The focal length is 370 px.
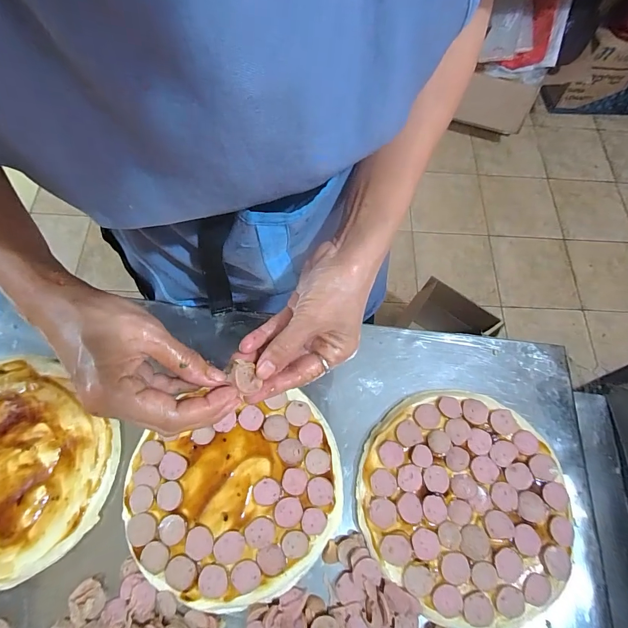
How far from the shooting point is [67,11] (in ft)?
0.400

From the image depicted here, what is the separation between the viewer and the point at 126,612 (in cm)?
31.5

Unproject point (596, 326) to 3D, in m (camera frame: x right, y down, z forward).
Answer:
(0.981, 0.044, 1.276)

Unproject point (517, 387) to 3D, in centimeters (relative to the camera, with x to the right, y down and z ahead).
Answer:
(22.7, 8.2, 40.9)

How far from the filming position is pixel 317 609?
31.9 cm

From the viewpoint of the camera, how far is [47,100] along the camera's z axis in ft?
0.520

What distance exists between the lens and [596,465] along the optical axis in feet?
1.279

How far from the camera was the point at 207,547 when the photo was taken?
1.057ft

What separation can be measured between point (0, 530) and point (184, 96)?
399mm

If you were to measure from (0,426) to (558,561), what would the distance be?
530mm

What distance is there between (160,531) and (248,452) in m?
0.099

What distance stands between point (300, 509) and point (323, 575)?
64mm

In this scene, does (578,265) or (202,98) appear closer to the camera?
(202,98)

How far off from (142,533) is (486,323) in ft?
3.071

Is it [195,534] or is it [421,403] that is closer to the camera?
[195,534]

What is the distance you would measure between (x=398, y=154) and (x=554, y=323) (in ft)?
4.219

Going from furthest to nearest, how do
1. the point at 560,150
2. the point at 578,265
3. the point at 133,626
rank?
the point at 560,150
the point at 578,265
the point at 133,626

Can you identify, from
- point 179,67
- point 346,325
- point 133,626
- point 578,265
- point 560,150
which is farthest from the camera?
point 560,150

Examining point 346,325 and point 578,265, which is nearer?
point 346,325

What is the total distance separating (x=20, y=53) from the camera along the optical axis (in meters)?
0.141

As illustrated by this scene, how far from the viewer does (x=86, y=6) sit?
11.9cm

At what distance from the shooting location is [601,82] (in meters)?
1.649

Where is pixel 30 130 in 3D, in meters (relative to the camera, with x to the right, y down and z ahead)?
(-0.134, -0.087, 0.173)
